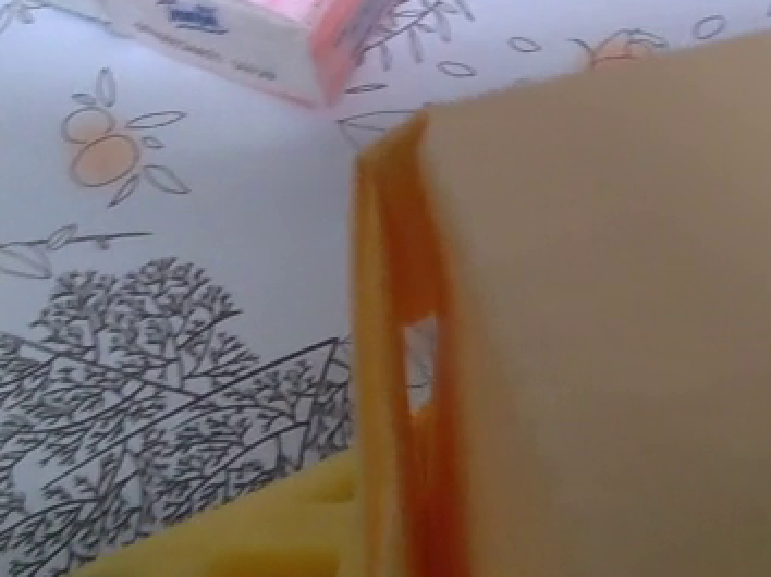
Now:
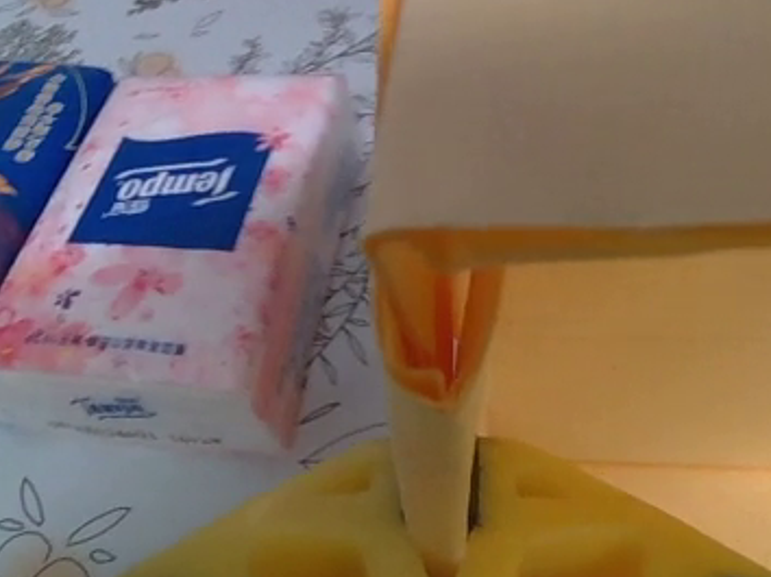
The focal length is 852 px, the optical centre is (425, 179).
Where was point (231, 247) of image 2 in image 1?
out of view
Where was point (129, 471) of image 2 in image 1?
[192, 87]
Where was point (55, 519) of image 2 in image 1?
[122, 105]
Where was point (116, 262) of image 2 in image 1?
out of view
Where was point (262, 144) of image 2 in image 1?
out of view
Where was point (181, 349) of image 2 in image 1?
out of view
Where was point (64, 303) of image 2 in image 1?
out of view
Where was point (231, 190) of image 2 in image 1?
out of view
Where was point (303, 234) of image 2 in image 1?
out of view
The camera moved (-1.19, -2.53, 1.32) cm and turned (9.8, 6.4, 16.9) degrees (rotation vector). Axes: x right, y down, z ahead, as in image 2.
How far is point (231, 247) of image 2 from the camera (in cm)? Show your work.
Match in image 1: out of view, so can't triangulate
Depth ≈ 14.7 cm
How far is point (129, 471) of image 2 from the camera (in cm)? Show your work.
Match in image 1: (192, 87)
Lens distortion: small
Corrected for the turn = (192, 87) rotated by (-9.8, -6.4, -16.9) degrees = (90, 320)
Disparity in y = 320 - 471 = -151 px
Pixels from centre = 320 - 179 = 141 px
Depth = (focal length · move down - pixels from centre · move ahead) / disparity = (852 · (-2.53) - 141 · 1.32) / (-151) = (-2155.56 - 186.12) / (-151) = -2341.68 / (-151) = 15.5 cm
